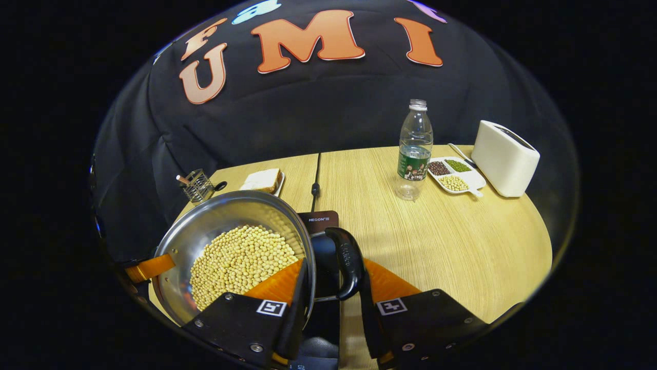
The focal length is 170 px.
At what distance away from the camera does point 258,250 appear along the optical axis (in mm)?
205

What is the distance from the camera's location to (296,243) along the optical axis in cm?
18.8

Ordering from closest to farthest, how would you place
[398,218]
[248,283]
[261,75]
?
[248,283], [398,218], [261,75]

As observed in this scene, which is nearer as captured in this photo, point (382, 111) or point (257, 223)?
point (257, 223)

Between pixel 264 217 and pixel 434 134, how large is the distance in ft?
2.230

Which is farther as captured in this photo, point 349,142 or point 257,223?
point 349,142

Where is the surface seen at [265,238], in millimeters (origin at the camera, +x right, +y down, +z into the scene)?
(-94, 83, 219)

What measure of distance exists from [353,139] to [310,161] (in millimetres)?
197

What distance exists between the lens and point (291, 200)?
0.380 meters

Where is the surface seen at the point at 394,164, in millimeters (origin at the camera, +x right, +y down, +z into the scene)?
(188, -81, 443)

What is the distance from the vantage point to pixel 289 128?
549 mm

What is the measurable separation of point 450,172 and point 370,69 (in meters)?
0.448

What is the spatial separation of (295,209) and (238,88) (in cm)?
51.6

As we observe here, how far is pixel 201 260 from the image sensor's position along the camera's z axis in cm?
18.9

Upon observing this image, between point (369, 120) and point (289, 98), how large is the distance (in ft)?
0.975

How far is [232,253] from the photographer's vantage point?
20.4cm

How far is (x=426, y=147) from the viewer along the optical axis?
24.5 cm

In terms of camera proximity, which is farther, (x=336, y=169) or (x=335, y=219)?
(x=336, y=169)

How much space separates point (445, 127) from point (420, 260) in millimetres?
608

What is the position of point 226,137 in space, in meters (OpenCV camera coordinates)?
(-0.422, -0.237, 0.549)

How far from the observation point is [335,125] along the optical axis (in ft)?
1.797

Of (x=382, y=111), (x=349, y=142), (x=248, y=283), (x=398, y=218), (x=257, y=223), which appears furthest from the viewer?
(x=349, y=142)

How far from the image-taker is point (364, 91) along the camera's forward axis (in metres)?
0.463
